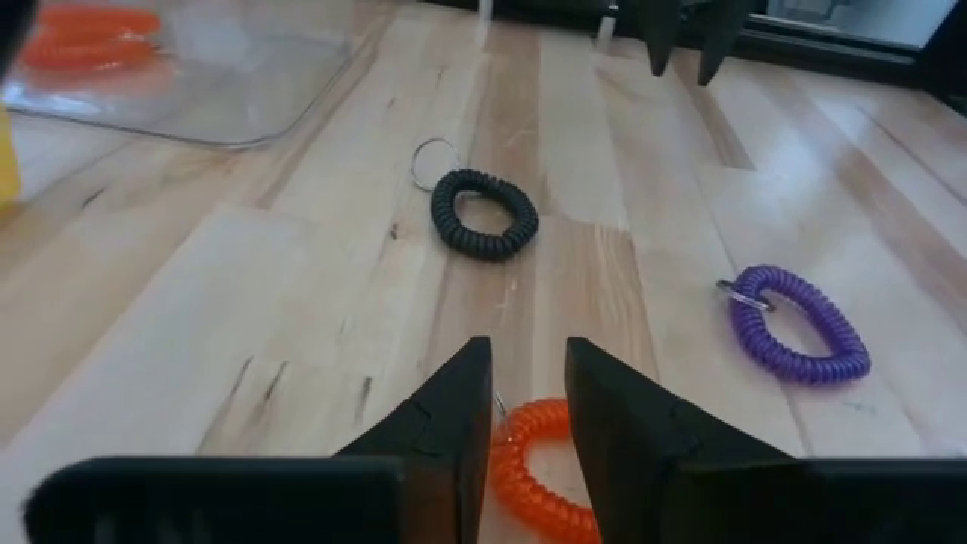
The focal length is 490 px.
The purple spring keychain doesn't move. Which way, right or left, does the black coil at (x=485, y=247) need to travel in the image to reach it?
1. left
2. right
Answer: 2
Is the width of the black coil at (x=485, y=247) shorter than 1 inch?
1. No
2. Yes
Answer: 1
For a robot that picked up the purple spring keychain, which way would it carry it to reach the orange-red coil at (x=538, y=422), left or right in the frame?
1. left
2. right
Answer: 1
